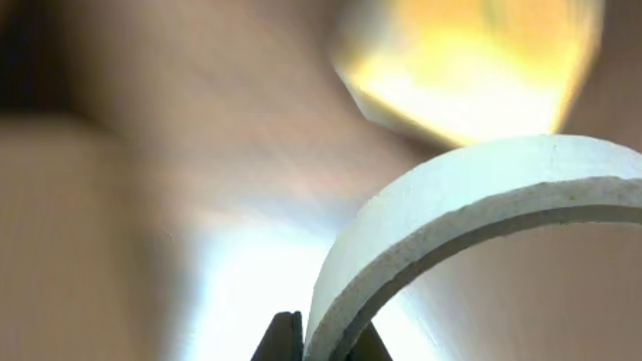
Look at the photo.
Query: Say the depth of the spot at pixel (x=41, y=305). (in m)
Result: Its depth is about 0.216 metres.
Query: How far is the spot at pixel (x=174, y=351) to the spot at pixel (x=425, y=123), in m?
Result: Best guess: 0.155 metres.
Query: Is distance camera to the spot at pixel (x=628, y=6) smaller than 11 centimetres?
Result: No.
